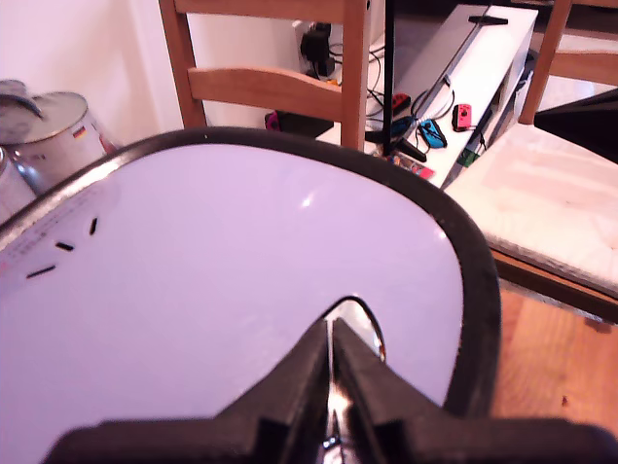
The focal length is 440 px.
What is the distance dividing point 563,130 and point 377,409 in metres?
0.289

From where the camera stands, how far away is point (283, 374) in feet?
0.316

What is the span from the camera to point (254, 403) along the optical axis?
0.085m

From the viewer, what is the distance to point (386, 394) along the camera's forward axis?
8.7 centimetres

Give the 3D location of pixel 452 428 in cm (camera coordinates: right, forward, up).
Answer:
(1.8, 5.5, -2.5)

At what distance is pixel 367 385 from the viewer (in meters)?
0.091

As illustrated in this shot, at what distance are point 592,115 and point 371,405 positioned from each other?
0.281m

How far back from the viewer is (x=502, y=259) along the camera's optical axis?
2.084 feet

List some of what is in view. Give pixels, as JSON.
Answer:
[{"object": "metal button", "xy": [364, 324]}]

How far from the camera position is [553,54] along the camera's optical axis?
0.765m

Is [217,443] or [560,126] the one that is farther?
[560,126]

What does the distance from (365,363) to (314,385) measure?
0.041ft

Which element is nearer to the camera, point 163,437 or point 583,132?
point 163,437

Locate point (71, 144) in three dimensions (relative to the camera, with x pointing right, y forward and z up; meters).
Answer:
(-0.196, 0.367, 0.073)

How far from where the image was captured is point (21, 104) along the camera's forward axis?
0.391 metres

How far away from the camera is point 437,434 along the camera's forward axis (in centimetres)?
5.5
